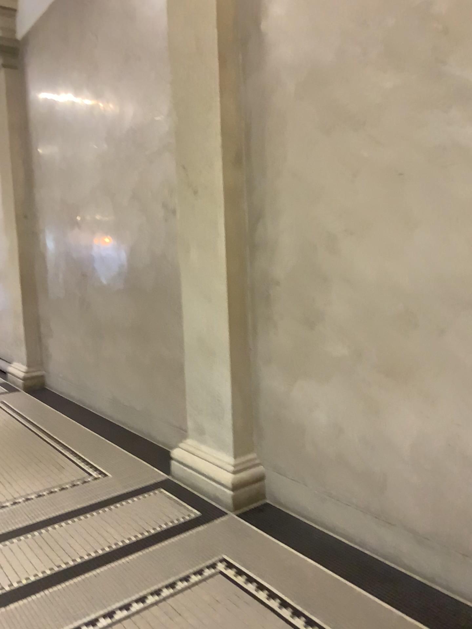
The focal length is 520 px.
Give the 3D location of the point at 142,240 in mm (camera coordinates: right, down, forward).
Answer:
(-781, -595, 4340)

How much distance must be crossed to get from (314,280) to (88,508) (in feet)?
6.71

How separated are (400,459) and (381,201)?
1.24m

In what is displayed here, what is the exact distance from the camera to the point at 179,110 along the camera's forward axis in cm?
343

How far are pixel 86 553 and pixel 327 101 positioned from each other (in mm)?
2698

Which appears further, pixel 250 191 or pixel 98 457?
pixel 98 457

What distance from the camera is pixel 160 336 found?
14.0ft

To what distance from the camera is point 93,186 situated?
16.4 ft

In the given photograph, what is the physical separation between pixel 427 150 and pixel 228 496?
2284mm

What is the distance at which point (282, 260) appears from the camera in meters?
3.04

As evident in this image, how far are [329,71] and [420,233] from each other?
0.98 m

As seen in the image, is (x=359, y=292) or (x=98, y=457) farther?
(x=98, y=457)

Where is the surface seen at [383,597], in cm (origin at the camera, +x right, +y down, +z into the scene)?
(66, 128, 237)

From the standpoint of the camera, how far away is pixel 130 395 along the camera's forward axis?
15.9 ft

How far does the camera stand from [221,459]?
338cm

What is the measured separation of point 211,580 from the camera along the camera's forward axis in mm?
2543

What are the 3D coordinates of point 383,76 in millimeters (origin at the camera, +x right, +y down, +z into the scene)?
(670, -1081, 2396)

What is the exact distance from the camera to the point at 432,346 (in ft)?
7.65

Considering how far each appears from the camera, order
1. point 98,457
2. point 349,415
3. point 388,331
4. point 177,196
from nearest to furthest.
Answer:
point 388,331 < point 349,415 < point 177,196 < point 98,457

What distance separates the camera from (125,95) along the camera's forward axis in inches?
171

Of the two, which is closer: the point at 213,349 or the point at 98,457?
the point at 213,349

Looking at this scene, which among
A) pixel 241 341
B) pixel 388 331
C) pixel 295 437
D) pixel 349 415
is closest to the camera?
pixel 388 331

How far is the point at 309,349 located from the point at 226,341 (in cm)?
56
